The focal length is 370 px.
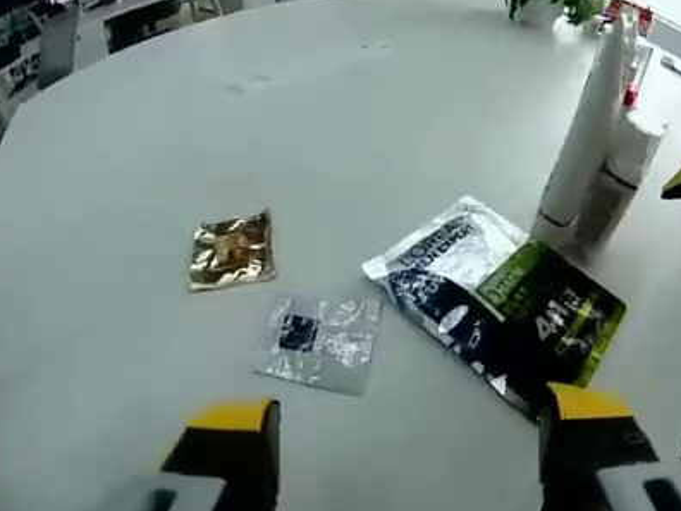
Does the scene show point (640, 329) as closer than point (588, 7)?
Yes

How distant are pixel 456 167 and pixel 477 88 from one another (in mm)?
207

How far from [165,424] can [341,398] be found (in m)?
0.11

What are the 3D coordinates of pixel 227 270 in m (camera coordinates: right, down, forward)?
(-0.080, 0.012, 0.248)

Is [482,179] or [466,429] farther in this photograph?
[482,179]

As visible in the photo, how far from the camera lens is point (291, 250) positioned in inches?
10.15

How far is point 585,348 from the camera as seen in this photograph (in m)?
0.19

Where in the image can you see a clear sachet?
(319, 339)

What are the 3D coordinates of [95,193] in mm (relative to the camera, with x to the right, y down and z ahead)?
(-264, -57, 317)

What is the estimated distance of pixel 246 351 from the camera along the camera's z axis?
20.8 centimetres

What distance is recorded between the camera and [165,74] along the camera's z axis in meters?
0.53

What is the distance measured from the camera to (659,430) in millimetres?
141

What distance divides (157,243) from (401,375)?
0.689 ft

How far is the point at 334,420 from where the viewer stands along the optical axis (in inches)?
7.08

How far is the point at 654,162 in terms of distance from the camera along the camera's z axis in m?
0.33

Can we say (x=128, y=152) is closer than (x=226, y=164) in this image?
No

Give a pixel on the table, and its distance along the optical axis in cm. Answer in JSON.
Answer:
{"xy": [159, 141], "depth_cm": 36.9}

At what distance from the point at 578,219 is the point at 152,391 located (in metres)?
0.30

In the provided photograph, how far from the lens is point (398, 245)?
256mm

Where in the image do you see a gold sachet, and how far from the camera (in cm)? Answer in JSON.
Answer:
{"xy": [231, 248], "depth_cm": 26.2}
